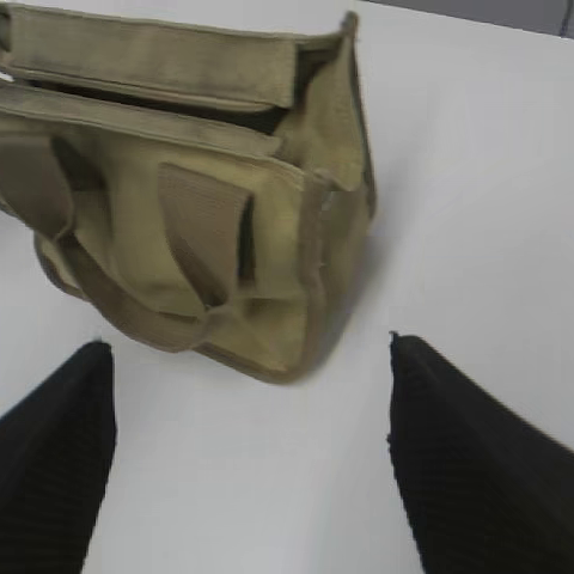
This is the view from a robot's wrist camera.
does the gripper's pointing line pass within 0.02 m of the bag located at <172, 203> No.
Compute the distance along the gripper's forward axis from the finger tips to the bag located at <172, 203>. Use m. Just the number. 0.194
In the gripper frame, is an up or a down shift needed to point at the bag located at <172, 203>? down
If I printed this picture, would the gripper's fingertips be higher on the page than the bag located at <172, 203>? No.
